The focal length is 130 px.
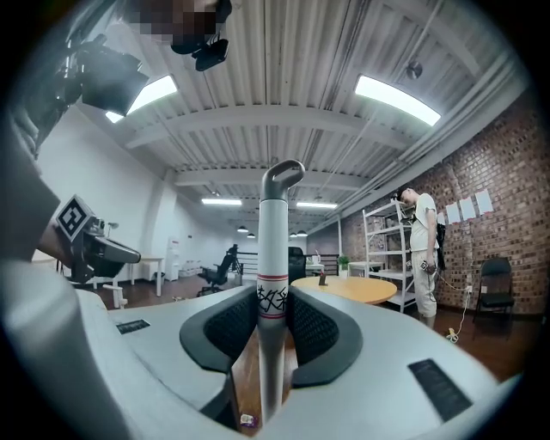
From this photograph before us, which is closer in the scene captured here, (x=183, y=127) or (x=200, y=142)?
(x=183, y=127)

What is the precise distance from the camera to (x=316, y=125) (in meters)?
2.24

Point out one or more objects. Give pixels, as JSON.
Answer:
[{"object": "pale broom handle", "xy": [273, 226]}]

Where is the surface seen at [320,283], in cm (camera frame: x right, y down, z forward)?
(65.1, 93.6, 168.3)

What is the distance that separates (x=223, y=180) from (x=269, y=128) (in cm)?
250.8

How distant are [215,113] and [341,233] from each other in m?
7.75

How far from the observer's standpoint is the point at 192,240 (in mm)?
6777

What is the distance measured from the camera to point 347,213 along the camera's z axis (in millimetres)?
6532

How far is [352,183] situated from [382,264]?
10.399 feet

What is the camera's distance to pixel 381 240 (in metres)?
3.92

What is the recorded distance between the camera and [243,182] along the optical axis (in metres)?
4.52

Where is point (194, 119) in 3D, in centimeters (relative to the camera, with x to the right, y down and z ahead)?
(-174.7, -214.3, 218.8)

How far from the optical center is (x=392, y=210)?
3220 mm

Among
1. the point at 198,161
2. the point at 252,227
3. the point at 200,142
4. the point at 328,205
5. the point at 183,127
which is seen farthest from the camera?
the point at 252,227

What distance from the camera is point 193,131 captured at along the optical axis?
9.391 ft

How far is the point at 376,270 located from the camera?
3.40m

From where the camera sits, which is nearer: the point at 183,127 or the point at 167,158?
the point at 183,127

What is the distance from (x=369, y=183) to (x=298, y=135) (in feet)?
9.49
